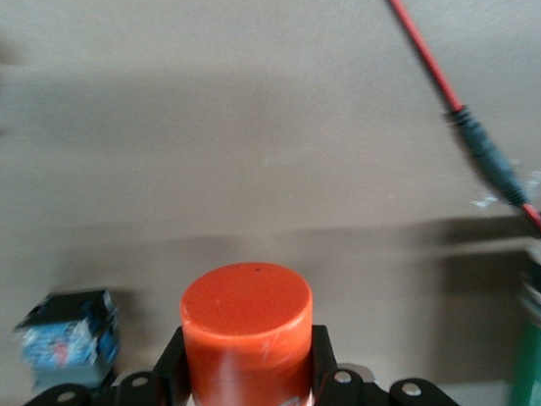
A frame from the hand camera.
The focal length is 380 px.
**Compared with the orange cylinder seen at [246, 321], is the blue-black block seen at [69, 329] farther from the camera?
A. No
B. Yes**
B

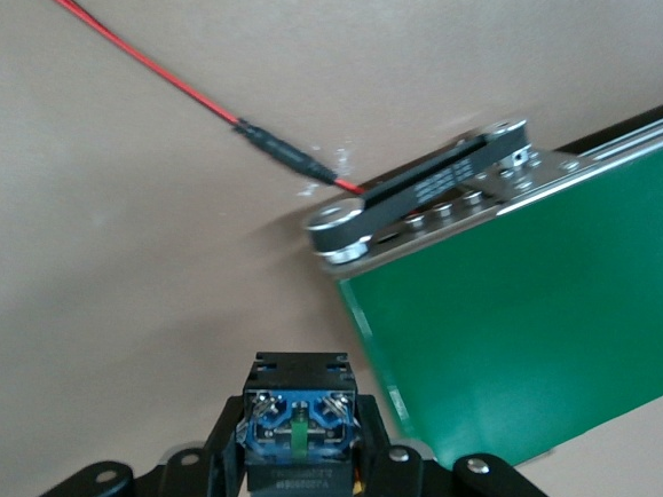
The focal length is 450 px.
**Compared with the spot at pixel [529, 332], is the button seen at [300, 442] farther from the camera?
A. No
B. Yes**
A

